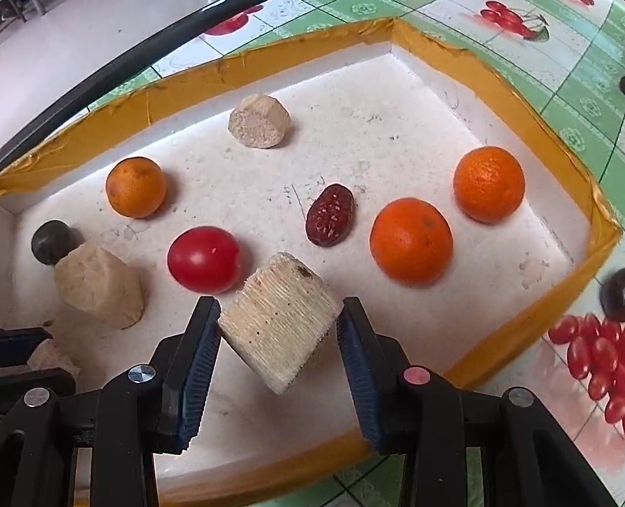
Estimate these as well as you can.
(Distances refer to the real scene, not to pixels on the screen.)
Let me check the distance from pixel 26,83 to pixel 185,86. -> ~93.0 inches
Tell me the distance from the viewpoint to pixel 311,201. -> ~6.9 inches
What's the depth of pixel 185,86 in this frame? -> ~6.9 inches
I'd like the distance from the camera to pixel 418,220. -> ~5.4 inches
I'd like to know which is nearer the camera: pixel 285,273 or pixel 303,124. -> pixel 285,273
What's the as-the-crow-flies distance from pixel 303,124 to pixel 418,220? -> ~3.7 inches
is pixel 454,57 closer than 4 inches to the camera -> no
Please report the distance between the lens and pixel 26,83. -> ~60.0 inches
